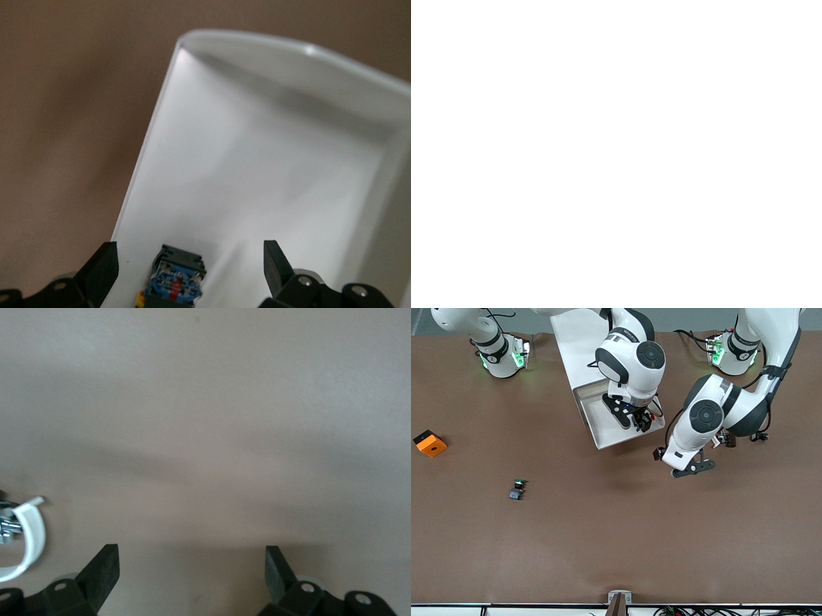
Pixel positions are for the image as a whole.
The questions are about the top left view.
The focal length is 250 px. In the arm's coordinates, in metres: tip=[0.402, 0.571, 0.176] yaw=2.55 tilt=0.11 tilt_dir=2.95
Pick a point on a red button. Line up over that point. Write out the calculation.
Red button: pixel (174, 278)
Spot straight below the gripper: (188, 227)
Offset right in the picture ~ -0.011 m
Offset up in the picture ~ -0.030 m
Picture right, in the arm's axes = (cos(yaw), sin(yaw)) = (cos(2.55), sin(2.55)) = (-0.830, 0.558)
Picture up, in the arm's axes = (-sin(yaw), cos(yaw)) = (-0.558, -0.830)
Move = offset right * picture right + offset up * picture up = -0.011 * (-0.830, 0.558) + (-0.030) * (-0.558, -0.830) = (0.026, 0.019) m
Target = tip + move = (0.402, 0.571) + (0.026, 0.019) = (0.428, 0.590) m
Length of the move = sqrt(0.026**2 + 0.019**2) = 0.032 m
Lined up already (within 0.02 m)? 0.032 >= 0.02, so no
